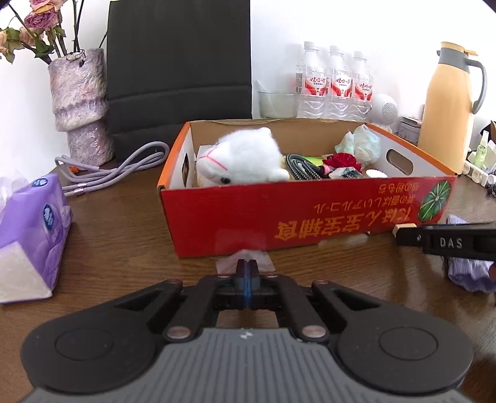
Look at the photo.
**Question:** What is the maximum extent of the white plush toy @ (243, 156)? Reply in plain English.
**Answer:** It's about 6.1 cm long.

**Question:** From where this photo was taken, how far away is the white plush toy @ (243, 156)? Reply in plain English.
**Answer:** About 15.2 cm.

